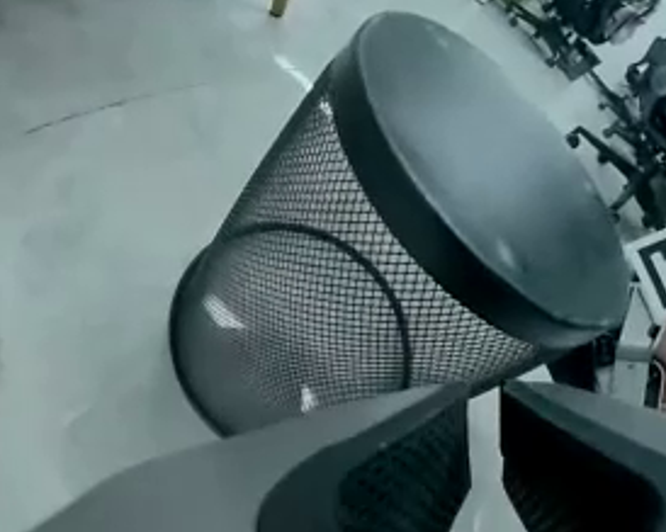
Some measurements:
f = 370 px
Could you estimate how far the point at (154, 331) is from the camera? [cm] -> 30.7 cm
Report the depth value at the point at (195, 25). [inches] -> 18.7 in
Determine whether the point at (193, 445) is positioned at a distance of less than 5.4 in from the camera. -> no
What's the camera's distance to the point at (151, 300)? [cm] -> 31.7 cm
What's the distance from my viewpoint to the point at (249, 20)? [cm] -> 53.7 cm
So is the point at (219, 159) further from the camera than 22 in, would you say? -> no
